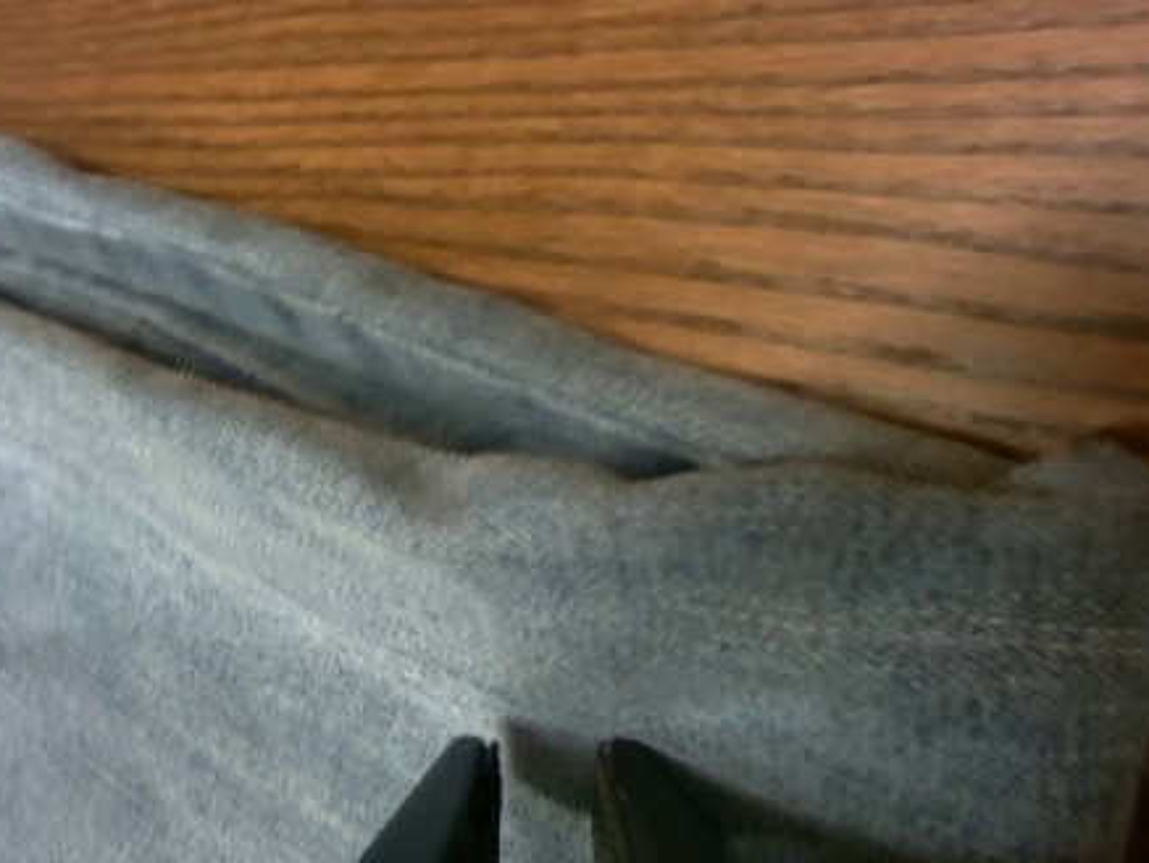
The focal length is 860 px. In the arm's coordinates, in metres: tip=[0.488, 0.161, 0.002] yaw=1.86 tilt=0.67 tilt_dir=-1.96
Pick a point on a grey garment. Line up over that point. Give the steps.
Grey garment: at (203, 514)
Spot straight below the gripper: (547, 780)
Error right in the image ~ -0.059 m
Error up in the image ~ 0.027 m
Image right, in the arm's axes = (cos(yaw), sin(yaw)) = (cos(1.86), sin(1.86)) = (-0.285, 0.958)
Image up, in the arm's axes = (-sin(yaw), cos(yaw)) = (-0.958, -0.285)
Move = error right * image right + error up * image up = -0.059 * (-0.285, 0.958) + 0.027 * (-0.958, -0.285) = (-0.009, -0.064) m
Goal = tip + move = (0.488, 0.161) + (-0.009, -0.064) = (0.479, 0.097) m
Length of the move = sqrt((-0.009)**2 + (-0.064)**2) = 0.065 m
Lined up already (within 0.02 m)? 0.065 >= 0.02, so no
